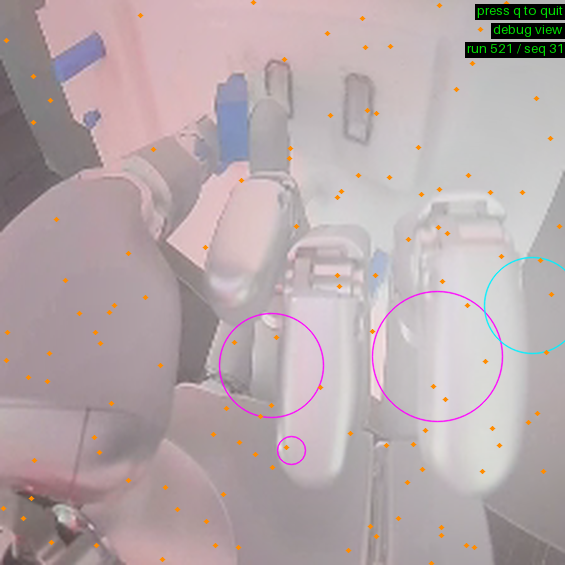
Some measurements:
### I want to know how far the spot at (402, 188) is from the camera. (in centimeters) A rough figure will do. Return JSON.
{"value_cm": 13}

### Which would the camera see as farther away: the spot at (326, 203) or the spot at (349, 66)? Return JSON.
{"value": "spot at (326, 203)"}

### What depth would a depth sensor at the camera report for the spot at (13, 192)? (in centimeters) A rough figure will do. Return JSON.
{"value_cm": 98}

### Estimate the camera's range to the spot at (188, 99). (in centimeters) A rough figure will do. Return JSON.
{"value_cm": 18}

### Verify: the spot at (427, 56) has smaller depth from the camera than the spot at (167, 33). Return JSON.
{"value": true}

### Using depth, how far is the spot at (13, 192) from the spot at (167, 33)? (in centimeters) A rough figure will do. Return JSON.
{"value_cm": 125}

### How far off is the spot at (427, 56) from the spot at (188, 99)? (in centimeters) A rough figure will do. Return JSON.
{"value_cm": 14}

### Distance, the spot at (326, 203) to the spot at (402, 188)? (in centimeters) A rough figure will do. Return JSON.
{"value_cm": 5}

